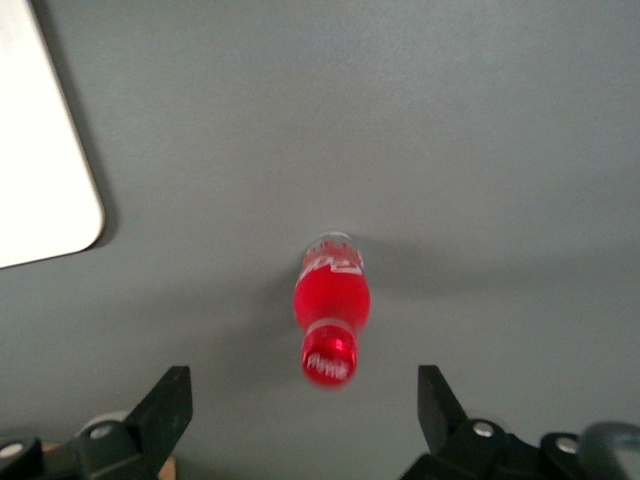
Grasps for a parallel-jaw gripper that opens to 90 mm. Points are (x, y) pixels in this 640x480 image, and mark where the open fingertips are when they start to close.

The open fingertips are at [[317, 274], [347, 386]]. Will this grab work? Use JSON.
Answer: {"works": true}

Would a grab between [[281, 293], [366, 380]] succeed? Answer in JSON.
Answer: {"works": true}

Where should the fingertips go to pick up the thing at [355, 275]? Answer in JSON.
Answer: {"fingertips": [[292, 283], [363, 382]]}

